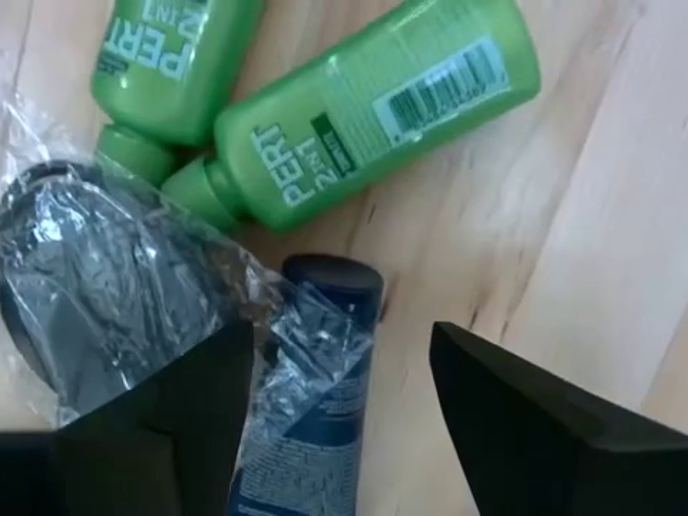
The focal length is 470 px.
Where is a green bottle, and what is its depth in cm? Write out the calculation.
Location: (436, 69)
Edges: (318, 57), (382, 175)
Size in the image = sqrt((382 - 318)^2 + (175 - 57)^2) = 134 px
Real size: about 3.4 cm
Depth = focal length * real size / size in the image = 470 * 3.4 / 134 = 11.9 cm
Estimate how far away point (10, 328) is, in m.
0.132
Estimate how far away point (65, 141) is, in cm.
15.6
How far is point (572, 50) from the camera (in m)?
0.131
